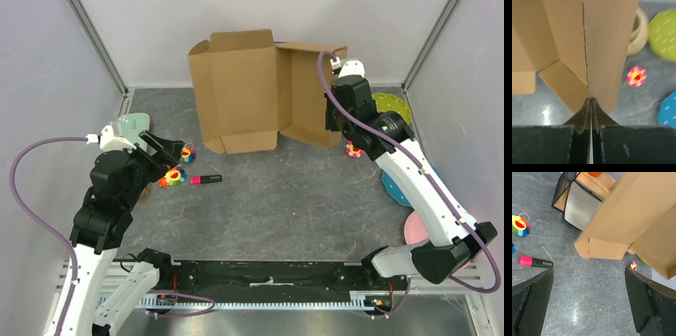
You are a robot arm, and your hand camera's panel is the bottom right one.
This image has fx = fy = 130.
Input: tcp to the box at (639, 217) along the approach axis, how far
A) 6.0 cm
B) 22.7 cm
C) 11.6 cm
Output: B)
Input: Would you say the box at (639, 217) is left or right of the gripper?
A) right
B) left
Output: A)
